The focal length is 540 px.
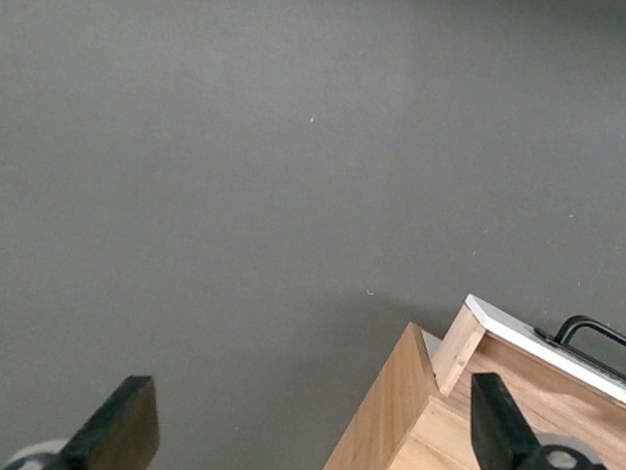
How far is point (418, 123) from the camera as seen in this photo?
1.918ft

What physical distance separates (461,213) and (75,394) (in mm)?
501

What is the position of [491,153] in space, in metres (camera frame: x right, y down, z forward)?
(0.198, -0.090, 0.580)

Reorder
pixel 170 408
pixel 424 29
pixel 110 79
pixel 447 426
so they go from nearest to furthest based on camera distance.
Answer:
pixel 447 426 → pixel 424 29 → pixel 110 79 → pixel 170 408

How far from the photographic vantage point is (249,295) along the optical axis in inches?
24.83

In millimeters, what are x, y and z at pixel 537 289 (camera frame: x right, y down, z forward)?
(253, 62, 594)

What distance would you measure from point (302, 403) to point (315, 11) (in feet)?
1.463

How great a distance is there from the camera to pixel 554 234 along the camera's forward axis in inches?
23.00

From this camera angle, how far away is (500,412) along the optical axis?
124 mm

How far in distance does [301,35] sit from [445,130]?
191 millimetres

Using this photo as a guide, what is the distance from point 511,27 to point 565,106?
4.13 inches

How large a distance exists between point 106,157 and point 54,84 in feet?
0.334

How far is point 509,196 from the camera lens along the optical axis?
1.918 ft

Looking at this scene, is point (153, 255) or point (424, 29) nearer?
point (424, 29)

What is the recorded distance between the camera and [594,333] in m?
0.591

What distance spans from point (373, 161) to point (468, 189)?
0.110 meters

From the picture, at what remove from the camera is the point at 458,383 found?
478 mm

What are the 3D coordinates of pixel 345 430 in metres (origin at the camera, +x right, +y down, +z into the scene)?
(0.039, 0.227, 0.638)

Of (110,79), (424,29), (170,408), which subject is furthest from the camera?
(170,408)

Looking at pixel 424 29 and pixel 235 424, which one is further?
pixel 235 424

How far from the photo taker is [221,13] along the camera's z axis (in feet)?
1.942

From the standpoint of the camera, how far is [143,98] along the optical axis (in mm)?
614
